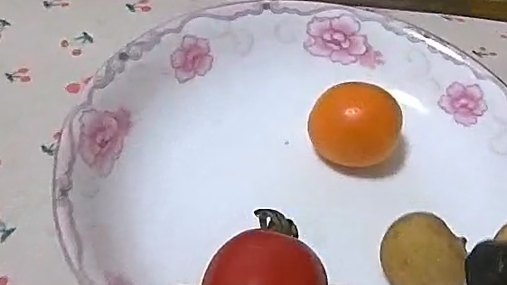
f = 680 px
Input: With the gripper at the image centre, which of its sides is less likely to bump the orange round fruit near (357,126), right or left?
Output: left
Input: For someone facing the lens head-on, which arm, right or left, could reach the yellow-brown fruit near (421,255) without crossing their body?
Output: left
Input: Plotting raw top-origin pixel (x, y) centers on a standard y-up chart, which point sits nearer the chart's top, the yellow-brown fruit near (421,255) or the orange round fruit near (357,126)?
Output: the yellow-brown fruit
